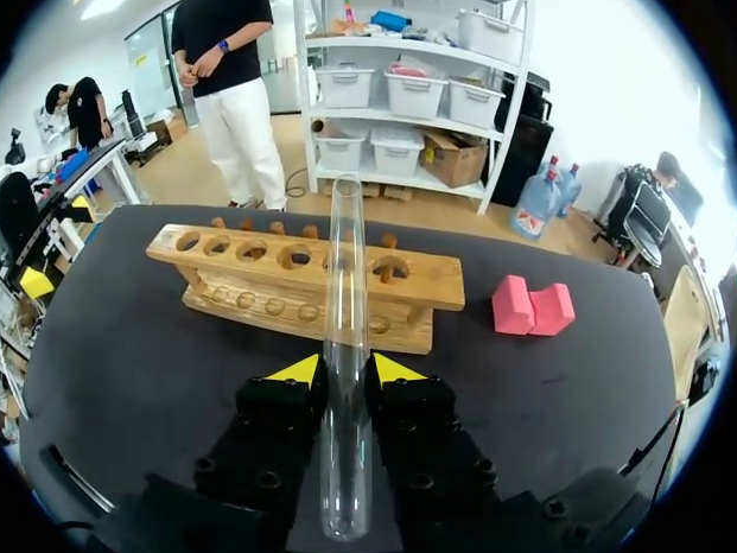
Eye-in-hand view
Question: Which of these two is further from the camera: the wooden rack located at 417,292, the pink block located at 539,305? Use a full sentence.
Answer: Ranking the wooden rack located at 417,292 and the pink block located at 539,305 by depth, the farther comes out as the pink block.

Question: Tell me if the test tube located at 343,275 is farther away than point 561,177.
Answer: no

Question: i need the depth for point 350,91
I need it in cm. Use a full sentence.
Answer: Along the camera's viewing axis, point 350,91 is 102.0 cm out.

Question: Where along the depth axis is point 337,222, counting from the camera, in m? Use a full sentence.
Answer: Looking through the camera, point 337,222 is about 0.145 m away.

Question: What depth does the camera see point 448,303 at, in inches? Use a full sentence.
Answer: From the viewpoint of this photo, point 448,303 is 5.4 in away.

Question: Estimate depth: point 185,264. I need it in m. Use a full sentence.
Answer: From the lens, point 185,264 is about 0.147 m away.

